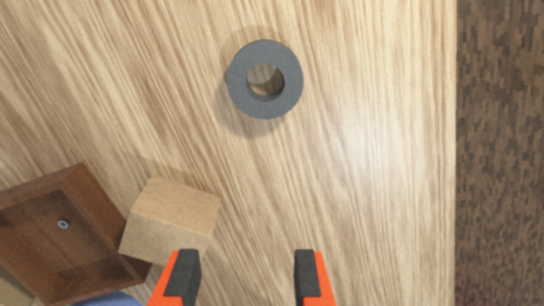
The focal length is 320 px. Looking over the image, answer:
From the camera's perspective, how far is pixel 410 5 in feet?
0.818

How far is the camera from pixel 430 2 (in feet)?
0.815

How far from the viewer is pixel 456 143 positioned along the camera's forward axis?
1301 mm

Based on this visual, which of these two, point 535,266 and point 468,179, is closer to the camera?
point 468,179

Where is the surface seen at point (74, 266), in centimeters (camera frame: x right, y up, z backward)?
(-23.4, -13.5, -37.7)

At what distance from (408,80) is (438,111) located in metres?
0.044

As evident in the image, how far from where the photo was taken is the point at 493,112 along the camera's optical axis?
1.240 m

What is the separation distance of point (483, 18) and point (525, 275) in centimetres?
138.1

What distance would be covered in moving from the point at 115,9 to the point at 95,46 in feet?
0.117

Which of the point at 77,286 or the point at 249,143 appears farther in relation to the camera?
the point at 77,286

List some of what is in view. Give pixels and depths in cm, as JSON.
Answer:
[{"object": "box", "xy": [168, 221], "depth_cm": 27.5}, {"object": "nut", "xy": [64, 223], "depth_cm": 34.6}, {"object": "tray", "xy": [70, 249], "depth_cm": 36.4}]

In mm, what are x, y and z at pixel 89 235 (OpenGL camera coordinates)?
(-204, -93, -355)

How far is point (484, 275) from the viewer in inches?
65.27

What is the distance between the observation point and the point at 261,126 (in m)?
0.297

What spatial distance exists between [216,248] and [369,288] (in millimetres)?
198

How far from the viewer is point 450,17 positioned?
0.253 meters

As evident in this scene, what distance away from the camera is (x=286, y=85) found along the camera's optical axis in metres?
0.260

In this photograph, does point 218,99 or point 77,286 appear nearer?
point 218,99
